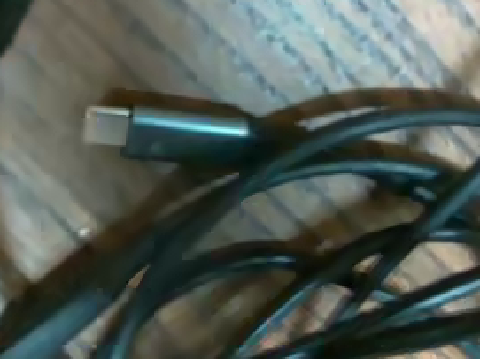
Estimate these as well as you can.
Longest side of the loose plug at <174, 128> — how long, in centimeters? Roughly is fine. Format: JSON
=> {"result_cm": 3}
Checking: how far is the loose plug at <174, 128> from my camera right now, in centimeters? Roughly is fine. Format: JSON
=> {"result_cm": 10}
